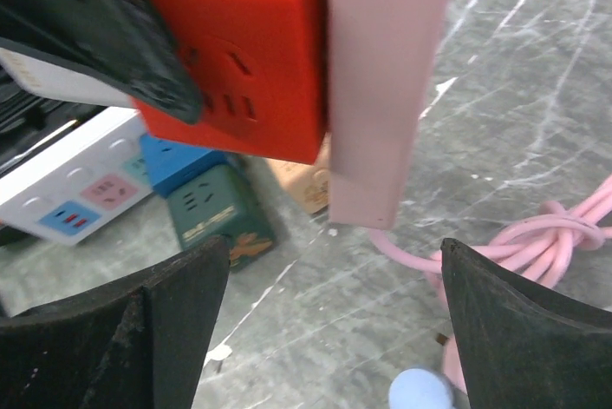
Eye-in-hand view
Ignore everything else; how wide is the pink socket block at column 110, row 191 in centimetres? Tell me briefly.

Around 3.5 centimetres, I'd say.

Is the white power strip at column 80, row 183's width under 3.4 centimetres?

No.

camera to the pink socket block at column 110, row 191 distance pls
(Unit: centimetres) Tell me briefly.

I'd say 33.4 centimetres.

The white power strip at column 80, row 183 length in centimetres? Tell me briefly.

About 12.3 centimetres, I think.

